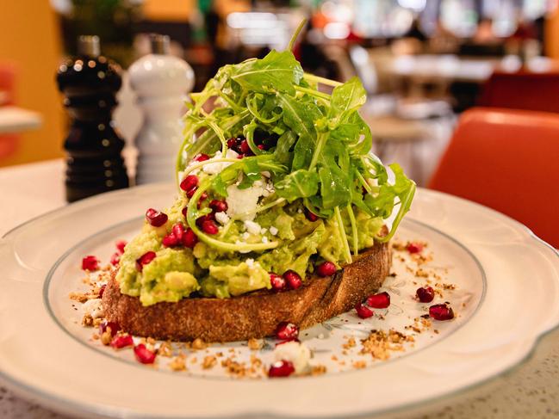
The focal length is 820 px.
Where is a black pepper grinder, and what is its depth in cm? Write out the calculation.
Position in the image: (92, 122)
Edges: (87, 36), (94, 194)
Size in the image = √((94 - 87)² + (194 - 36)²) = 158 px
Actual size ≈ 11.3 cm
Depth = focal length · actual size / size in the image = 820 · 11.3 / 158 = 58.6 cm
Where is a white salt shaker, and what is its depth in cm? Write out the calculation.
Position in the image: (159, 108)
Edges: (156, 181), (163, 36)
Size in the image = √((163 - 156)² + (181 - 36)²) = 145 px
Actual size ≈ 10.8 cm
Depth = focal length · actual size / size in the image = 820 · 10.8 / 145 = 61.1 cm
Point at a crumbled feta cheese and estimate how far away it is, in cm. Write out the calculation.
Position in the image: (243, 201)
Edges: (227, 214), (261, 187)
Size in the image = √((261 - 227)² + (214 - 187)²) = 43 px
Actual size ≈ 2.2 cm
Depth = focal length · actual size / size in the image = 820 · 2.2 / 43 = 42.0 cm
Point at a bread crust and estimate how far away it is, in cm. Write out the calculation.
Position in the image: (250, 305)
Edges: (110, 320), (381, 284)
Size in the image = √((381 - 110)² + (320 - 284)²) = 273 px
Actual size ≈ 13.5 cm
Depth = focal length · actual size / size in the image = 820 · 13.5 / 273 = 40.5 cm
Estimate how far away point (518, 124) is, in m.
0.605
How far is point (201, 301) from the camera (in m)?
0.395
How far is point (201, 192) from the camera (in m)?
0.404
